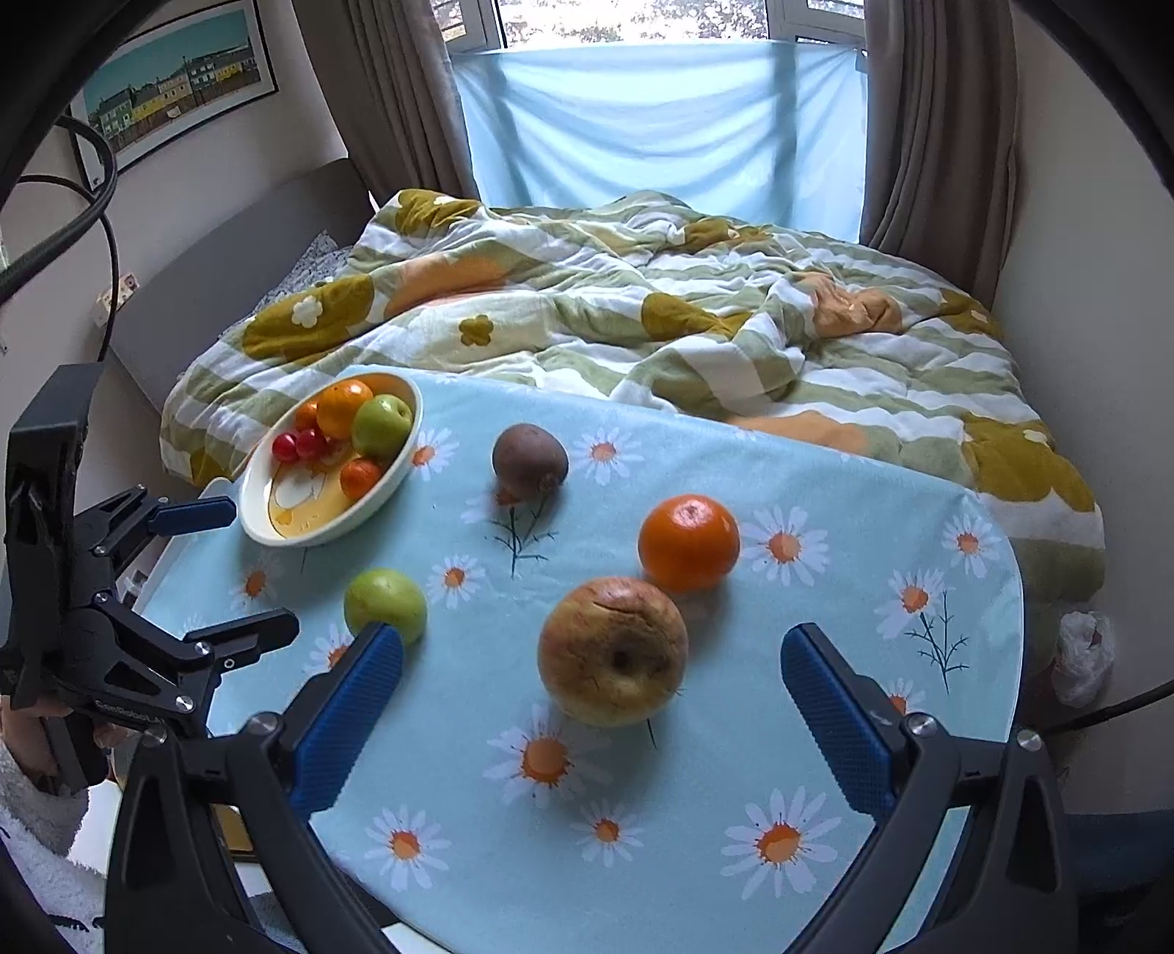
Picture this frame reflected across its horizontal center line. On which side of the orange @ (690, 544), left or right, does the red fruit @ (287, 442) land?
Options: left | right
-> left
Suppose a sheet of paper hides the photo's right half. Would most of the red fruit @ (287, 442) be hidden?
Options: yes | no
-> no
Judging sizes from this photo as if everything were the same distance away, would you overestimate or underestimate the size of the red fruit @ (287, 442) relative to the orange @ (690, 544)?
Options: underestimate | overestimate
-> underestimate
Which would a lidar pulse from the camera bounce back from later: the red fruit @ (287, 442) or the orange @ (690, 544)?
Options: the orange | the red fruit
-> the red fruit
